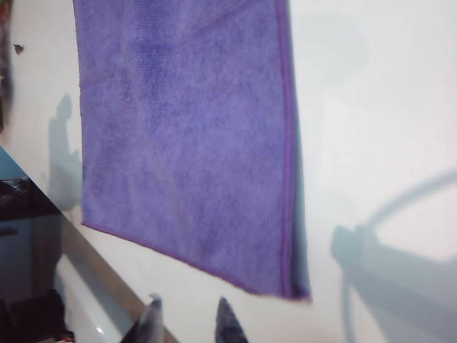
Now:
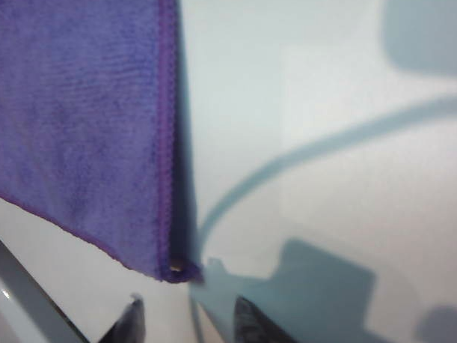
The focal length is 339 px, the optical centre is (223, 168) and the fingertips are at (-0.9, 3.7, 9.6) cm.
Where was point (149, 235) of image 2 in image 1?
[274, 263]
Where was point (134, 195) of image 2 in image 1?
[261, 234]
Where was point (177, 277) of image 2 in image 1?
[293, 297]
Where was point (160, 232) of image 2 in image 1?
[283, 260]
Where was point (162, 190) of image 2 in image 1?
[285, 230]
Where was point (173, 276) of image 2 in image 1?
[291, 296]
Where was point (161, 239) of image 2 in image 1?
[284, 265]
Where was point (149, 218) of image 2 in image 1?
[274, 250]
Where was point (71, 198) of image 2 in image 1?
[205, 239]
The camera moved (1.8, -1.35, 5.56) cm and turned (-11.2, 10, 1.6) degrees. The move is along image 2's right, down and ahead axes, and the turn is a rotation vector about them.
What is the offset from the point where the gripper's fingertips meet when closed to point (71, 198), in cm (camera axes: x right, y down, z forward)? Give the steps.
In image 1: (205, 239)
Lens distortion: small
Corrected for the turn = (205, 239) rotated by (11.2, -10, -1.6) degrees = (146, 174)
Parallax in x = 146 - 71 = 75 px
Pixels from centre = 146 - 223 = -77 px
Depth = (focal length · move right - pixels from centre · move ahead) / parallax = (339 · 1.8 - (-77) · 5.56) / 75 = (610.2 - (-428.12)) / 75 = 1038.32 / 75 = 13.8 cm
Right of the camera = (x - centre x) · depth / focal length = (71 - 223) · 13.8 / 339 = -6.2 cm
Down from the camera = (y - centre y) · depth / focal length = (198 - 168) · 13.8 / 339 = 1.2 cm
Offset = (right, down, depth) - fingertips = (-6.2, 1.2, 13.8) - (-0.9, 3.7, 9.6) = (-5.3, -2.5, 4.2) cm
Is that point where the fingertips would close? no
